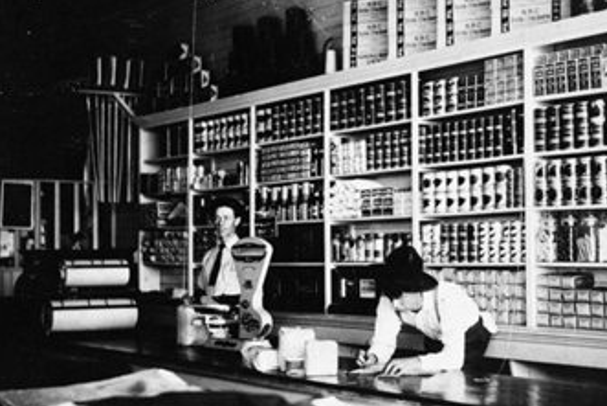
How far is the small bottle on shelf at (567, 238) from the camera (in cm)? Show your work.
Edges: (565, 214), (566, 261)
Real span: about 23.7 cm
Apparent span = sqrt((566 - 565)^2 + (261 - 214)^2) = 47 px
Focal length: about 950 px
Depth = focal length * real span / apparent span = 950 * 23.7 / 47 = 479.0 cm
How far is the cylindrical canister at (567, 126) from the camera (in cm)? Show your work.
Edges: (567, 103), (567, 149)
Real span: about 22.8 cm
Apparent span = 149 - 103 = 46 px
Depth = focal length * real span / apparent span = 950 * 22.8 / 46 = 470.9 cm
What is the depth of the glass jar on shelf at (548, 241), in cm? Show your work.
Edges: (547, 214), (546, 262)
Real span: about 25.0 cm
Apparent span = sqrt((547 - 546)^2 + (262 - 214)^2) = 48 px
Depth = focal length * real span / apparent span = 950 * 25.0 / 48 = 494.8 cm
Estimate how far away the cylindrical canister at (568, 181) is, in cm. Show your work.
Edges: (569, 158), (570, 205)
Real span: about 23.9 cm
Apparent span = sqrt((570 - 569)^2 + (205 - 158)^2) = 47 px
Depth = focal length * real span / apparent span = 950 * 23.9 / 47 = 483.1 cm
